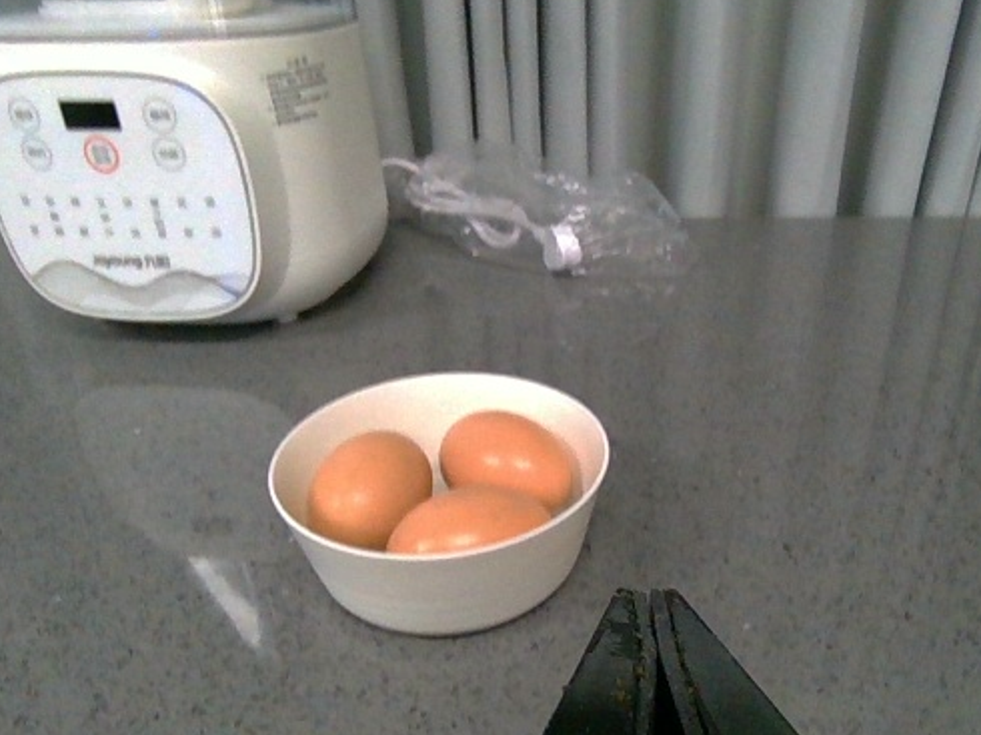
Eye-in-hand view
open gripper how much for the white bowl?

Looks like 10.4 centimeters.

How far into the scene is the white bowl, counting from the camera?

The depth is 24.3 centimeters.

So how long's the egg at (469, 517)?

Probably 4.8 centimeters.

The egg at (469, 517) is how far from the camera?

25.2 centimeters.

